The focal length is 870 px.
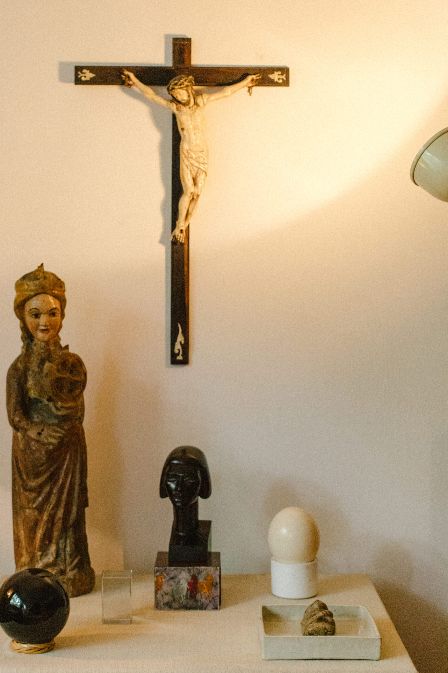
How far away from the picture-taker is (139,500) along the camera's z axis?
2297 millimetres

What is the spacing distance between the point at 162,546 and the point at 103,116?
1.14m

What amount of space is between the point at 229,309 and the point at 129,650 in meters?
0.91

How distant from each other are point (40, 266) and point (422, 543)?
1.23 metres

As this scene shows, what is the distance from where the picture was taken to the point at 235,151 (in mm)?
2265

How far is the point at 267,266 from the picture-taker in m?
2.28

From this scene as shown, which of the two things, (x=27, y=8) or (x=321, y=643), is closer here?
(x=321, y=643)

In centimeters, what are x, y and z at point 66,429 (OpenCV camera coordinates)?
(-37, 22, 199)

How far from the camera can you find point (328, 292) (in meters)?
2.30

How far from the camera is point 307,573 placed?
202 centimetres

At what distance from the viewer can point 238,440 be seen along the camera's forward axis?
90.6 inches

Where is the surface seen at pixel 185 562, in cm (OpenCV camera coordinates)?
(-9, 52, 199)

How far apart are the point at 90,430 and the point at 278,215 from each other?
75 centimetres

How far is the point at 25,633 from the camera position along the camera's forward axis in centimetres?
171

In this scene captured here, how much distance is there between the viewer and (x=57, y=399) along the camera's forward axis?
1973 mm

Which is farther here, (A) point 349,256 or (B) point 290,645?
(A) point 349,256

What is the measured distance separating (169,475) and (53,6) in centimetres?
123

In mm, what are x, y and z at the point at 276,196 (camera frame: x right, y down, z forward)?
(136, -363, 2275)

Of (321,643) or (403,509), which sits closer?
(321,643)

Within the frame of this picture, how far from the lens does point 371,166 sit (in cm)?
229

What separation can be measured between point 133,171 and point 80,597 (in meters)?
1.07
